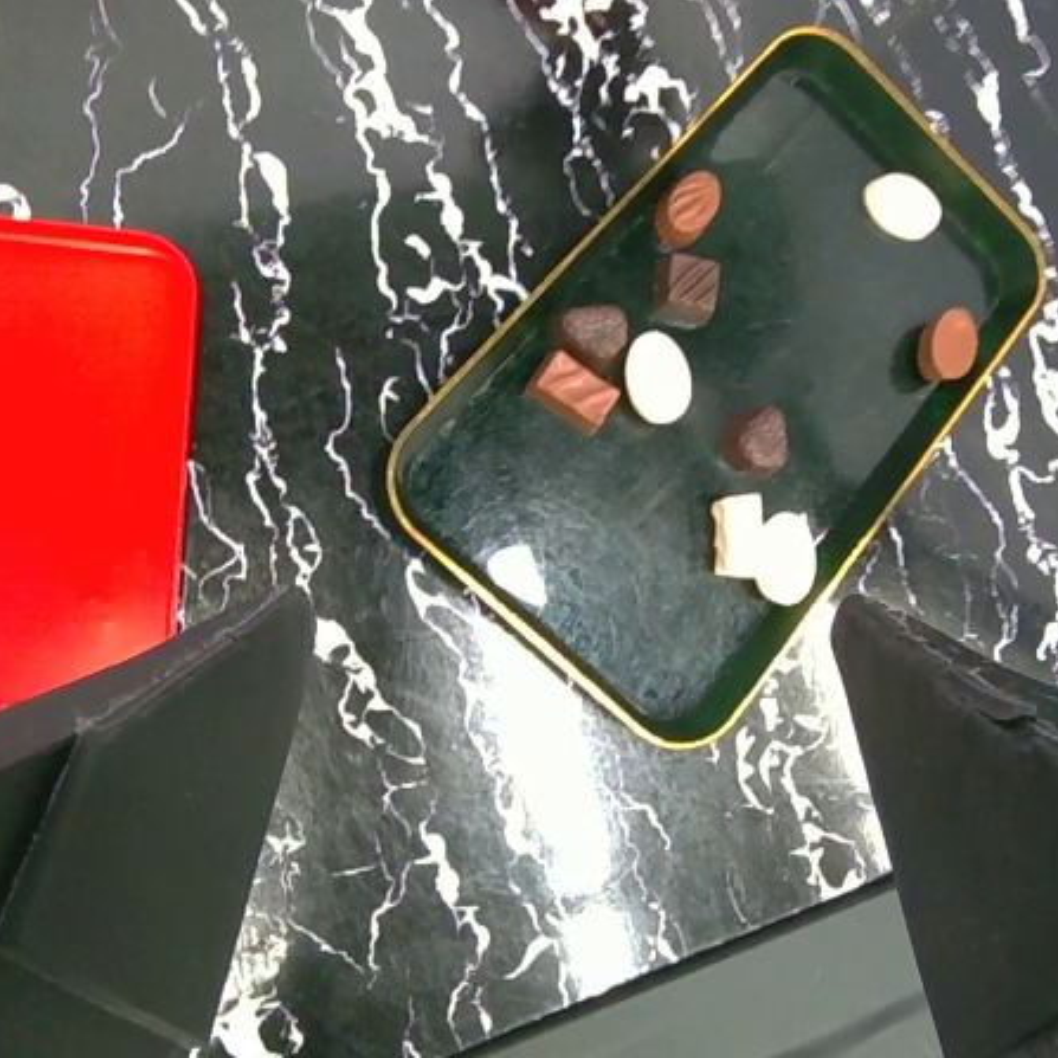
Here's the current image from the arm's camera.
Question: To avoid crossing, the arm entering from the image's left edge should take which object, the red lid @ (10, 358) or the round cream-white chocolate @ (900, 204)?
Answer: the red lid

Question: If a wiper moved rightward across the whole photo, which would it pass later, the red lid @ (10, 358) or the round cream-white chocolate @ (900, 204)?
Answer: the round cream-white chocolate

